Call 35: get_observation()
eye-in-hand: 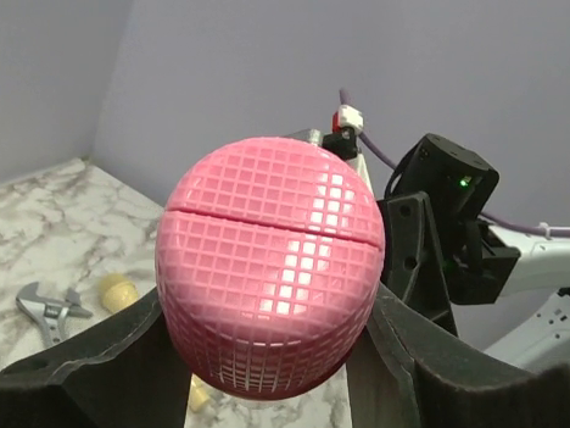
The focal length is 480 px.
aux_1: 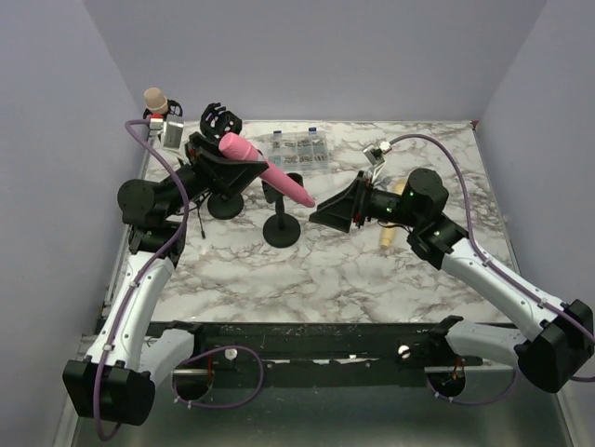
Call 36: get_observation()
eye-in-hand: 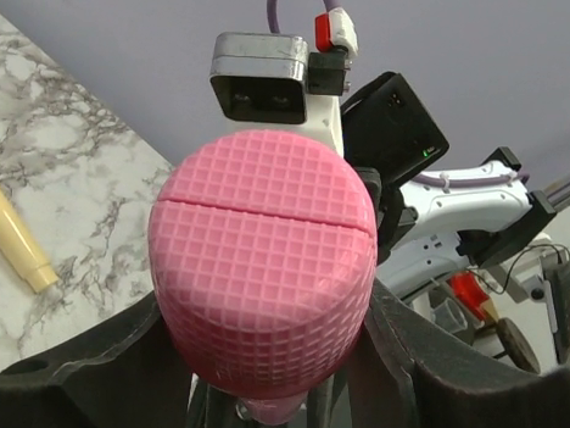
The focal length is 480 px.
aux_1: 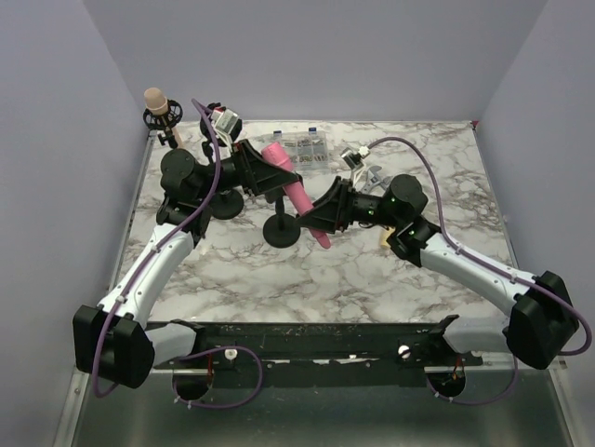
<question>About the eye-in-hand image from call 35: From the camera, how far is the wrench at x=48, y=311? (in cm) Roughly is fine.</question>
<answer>63 centimetres</answer>
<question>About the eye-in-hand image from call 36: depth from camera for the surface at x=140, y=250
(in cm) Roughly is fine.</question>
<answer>66 centimetres</answer>
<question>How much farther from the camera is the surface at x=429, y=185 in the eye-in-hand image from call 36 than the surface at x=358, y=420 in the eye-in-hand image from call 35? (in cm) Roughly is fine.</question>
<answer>32 centimetres</answer>
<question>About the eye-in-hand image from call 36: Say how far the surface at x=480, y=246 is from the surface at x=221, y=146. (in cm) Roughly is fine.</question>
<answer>51 centimetres</answer>
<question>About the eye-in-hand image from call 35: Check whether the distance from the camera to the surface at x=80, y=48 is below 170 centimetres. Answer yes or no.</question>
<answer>Yes</answer>
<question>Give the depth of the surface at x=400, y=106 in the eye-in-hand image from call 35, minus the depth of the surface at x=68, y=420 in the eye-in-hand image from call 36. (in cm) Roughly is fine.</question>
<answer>74 centimetres</answer>
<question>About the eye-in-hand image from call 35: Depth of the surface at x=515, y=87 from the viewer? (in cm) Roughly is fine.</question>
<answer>73 centimetres</answer>
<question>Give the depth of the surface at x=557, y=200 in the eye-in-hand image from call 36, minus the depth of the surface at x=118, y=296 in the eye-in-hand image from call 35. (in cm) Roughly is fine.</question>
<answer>14 centimetres</answer>
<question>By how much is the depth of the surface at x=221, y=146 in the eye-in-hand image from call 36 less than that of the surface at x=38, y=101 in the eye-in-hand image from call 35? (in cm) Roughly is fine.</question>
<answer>72 centimetres</answer>
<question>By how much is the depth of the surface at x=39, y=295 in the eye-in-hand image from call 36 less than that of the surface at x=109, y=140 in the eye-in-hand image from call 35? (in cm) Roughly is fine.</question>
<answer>51 centimetres</answer>
